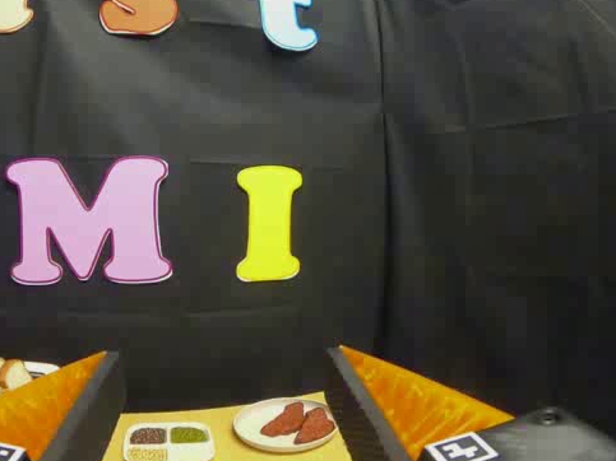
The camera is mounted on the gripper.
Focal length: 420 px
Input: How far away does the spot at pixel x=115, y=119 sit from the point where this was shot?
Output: approximately 793 millimetres
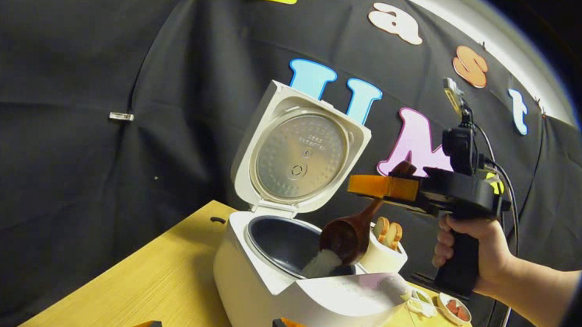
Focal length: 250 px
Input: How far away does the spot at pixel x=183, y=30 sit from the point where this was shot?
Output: approximately 751 millimetres
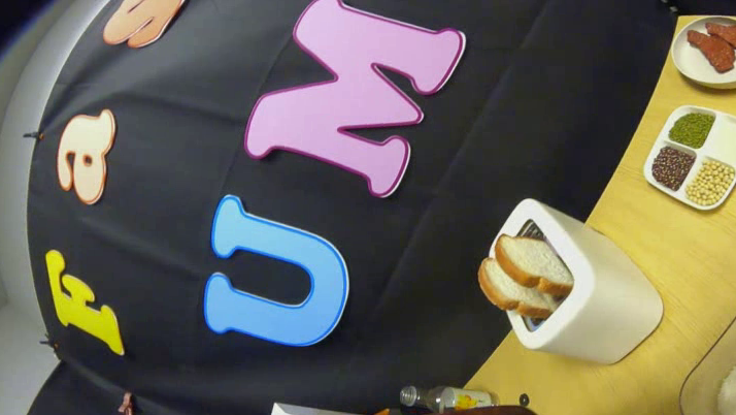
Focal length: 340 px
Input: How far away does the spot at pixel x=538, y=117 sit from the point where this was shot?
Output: approximately 517 millimetres
